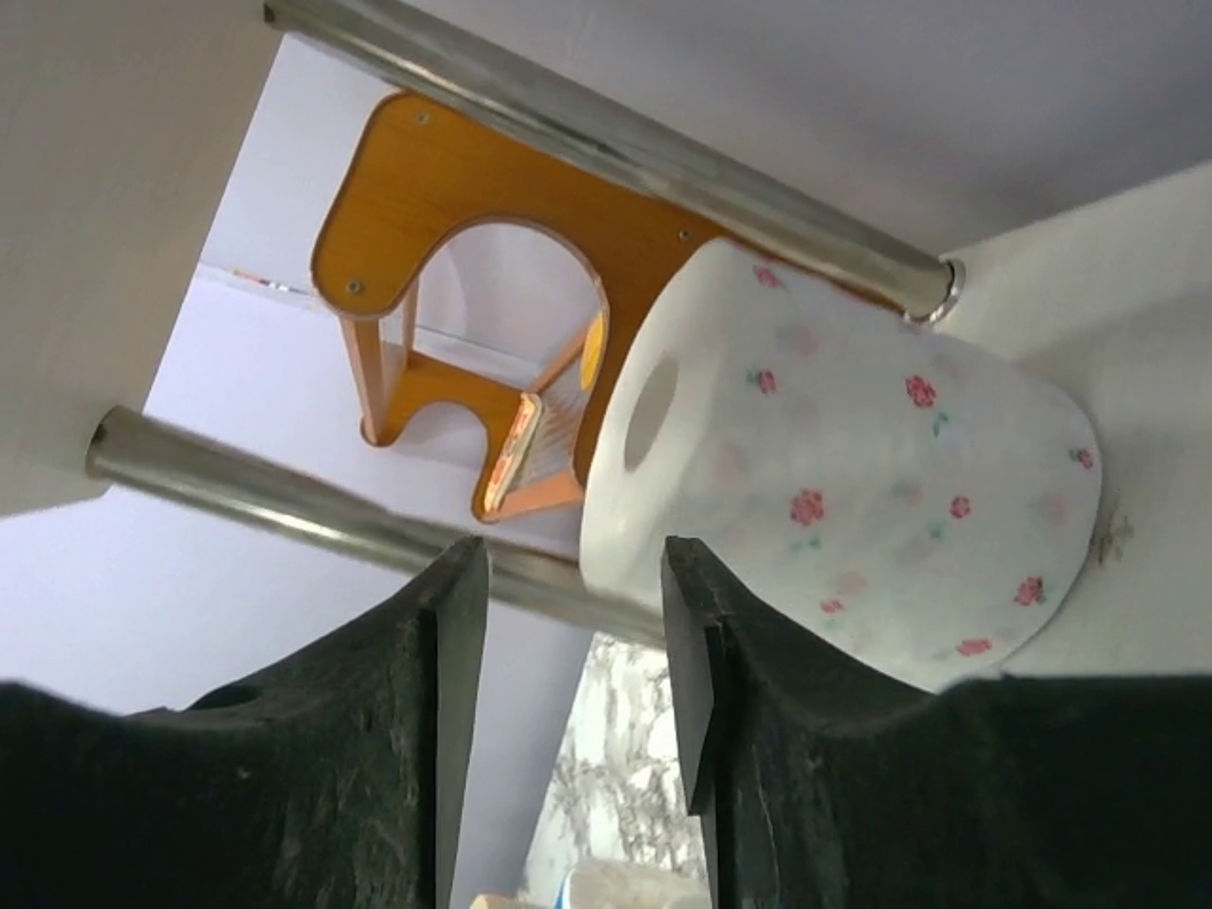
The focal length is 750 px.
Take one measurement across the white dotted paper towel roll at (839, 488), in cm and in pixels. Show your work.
Actual size ≈ 14.4 cm
Edge pixels: (612, 395), (1071, 584)
Size in pixels = sqrt((1071 - 612)^2 + (584 - 395)^2) = 496 px
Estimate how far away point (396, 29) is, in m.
0.248
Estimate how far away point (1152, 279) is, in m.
0.208
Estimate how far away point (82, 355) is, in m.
0.205
